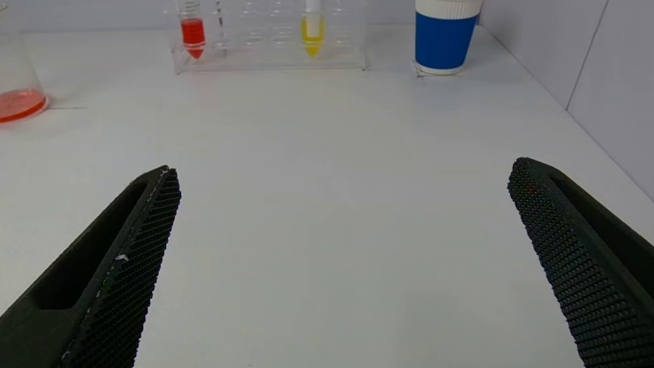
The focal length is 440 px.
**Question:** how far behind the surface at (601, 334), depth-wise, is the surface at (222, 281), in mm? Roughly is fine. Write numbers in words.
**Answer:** one hundred eighty-nine millimetres

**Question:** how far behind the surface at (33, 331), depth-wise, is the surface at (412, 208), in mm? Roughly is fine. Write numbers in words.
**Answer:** two hundred sixty-four millimetres

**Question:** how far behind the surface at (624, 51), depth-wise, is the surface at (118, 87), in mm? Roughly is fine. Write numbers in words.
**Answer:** one hundred thirty-seven millimetres

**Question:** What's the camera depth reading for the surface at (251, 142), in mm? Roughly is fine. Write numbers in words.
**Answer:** four hundred nine millimetres

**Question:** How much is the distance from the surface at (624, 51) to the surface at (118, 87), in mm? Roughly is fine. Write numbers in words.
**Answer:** five hundred nine millimetres

